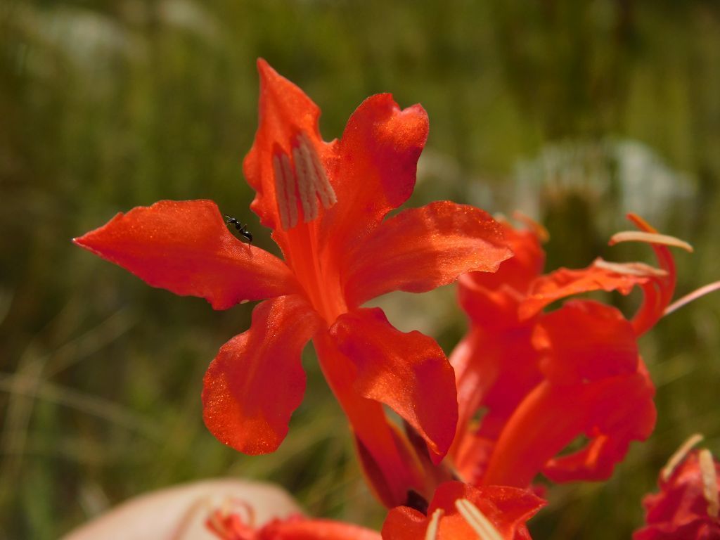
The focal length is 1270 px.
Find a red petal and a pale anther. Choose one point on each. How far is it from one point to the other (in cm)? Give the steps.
Red petal: pixel (188, 254), depth: about 12.9 cm
Pale anther: pixel (301, 183), depth: about 12.9 cm
Gap in the image plane: about 1.4 cm
Depth gap = 12.9 - 12.9 = 0.0 cm
Total distance = sqrt(gap in the image plane^2 + depth gap^2) = sqrt(1.4^2 + 0.0^2) = 1.4 cm
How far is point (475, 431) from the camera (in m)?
0.163
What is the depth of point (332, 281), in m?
0.139
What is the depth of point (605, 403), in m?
0.148
